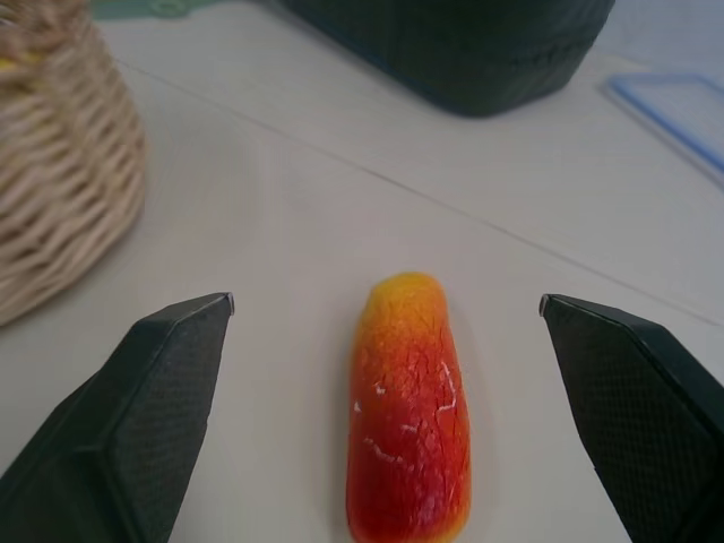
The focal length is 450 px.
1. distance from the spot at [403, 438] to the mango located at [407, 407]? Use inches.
0.4in or so.
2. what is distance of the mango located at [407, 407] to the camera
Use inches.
6.5in or so.
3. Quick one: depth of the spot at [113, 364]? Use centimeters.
I'd say 6.5cm.
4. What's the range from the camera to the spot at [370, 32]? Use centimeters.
Estimated at 39.2cm.
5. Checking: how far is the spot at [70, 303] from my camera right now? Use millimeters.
The depth is 209mm.
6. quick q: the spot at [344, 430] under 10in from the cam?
yes
